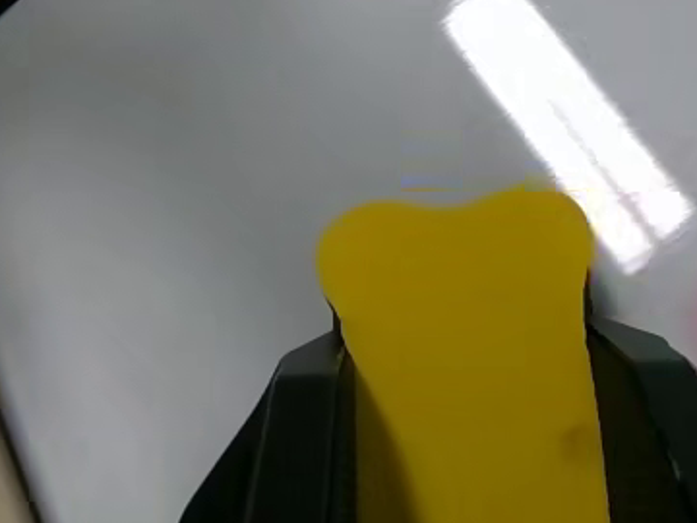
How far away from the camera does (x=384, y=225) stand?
9.8cm

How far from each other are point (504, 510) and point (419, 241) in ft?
0.11

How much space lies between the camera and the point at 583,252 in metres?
0.09

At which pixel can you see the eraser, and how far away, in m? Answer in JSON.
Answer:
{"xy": [457, 403], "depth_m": 0.088}

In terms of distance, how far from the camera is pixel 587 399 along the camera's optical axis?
8.6cm

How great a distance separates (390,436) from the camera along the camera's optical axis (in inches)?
3.45

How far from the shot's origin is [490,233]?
96 millimetres

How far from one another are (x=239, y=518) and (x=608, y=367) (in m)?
0.04

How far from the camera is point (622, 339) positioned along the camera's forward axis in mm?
87

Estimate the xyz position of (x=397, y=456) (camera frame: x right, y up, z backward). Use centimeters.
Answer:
(0.6, -2.2, -8.7)

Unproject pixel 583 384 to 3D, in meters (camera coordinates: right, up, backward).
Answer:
(0.027, -0.014, -0.087)

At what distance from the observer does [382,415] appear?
3.49 inches

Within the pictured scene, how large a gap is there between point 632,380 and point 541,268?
0.02 metres

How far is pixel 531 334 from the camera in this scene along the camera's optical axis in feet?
0.29
